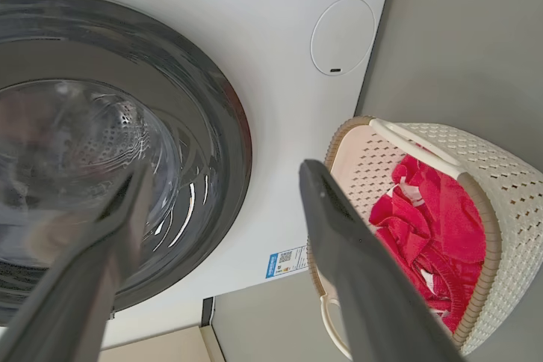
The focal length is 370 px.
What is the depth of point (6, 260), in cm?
51.0
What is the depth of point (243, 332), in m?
1.30
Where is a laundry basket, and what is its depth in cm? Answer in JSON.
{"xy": [512, 191], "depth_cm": 33.4}
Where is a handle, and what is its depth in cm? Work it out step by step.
Pixel: (435, 158)
Edges: (372, 119), (461, 173)
Size in pixels = √((461 − 372)² + (173 − 119)²) = 104 px
Physical size ≈ 10.5 cm
Depth = focal length × physical size ÷ size in pixels = 370 × 10.5 ÷ 104 = 37.4 cm
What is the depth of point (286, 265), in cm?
75.5
